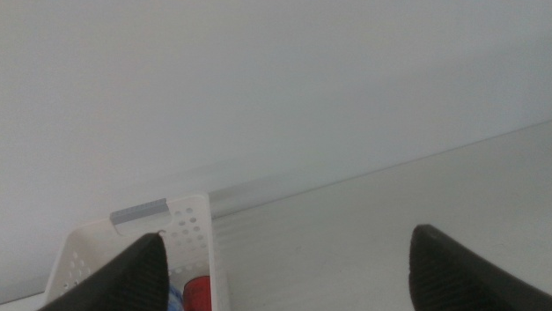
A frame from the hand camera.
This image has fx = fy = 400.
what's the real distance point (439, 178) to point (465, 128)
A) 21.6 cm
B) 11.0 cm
B) 11.0 cm
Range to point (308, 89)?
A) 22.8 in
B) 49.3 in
A) 22.8 in
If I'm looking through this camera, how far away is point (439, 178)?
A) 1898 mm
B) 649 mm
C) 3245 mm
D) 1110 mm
B) 649 mm
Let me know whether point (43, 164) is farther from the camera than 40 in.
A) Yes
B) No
B) No
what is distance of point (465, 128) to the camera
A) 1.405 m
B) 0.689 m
B) 0.689 m
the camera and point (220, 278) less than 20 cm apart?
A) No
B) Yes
A) No
